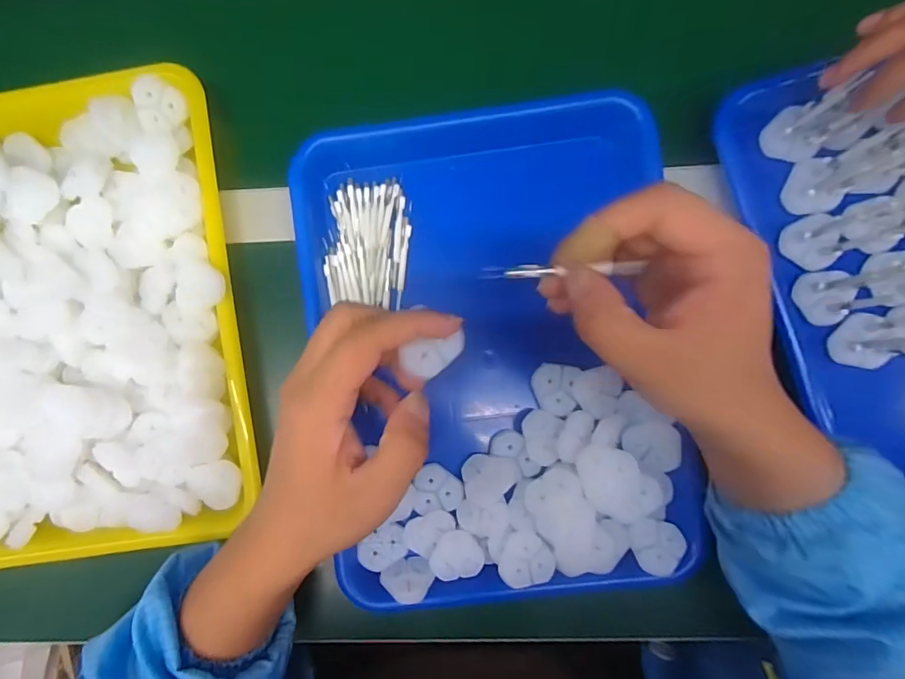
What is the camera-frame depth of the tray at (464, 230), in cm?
34.3
